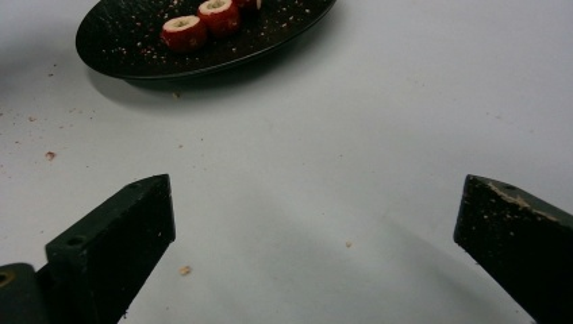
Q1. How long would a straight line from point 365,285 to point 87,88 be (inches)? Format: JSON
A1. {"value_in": 9.1}

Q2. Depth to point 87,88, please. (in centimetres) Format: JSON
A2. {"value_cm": 21.7}

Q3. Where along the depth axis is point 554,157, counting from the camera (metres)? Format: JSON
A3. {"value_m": 0.131}

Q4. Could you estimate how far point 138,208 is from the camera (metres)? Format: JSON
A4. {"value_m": 0.073}

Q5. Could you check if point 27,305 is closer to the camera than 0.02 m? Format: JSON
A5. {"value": false}

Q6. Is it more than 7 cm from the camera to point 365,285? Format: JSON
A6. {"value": true}

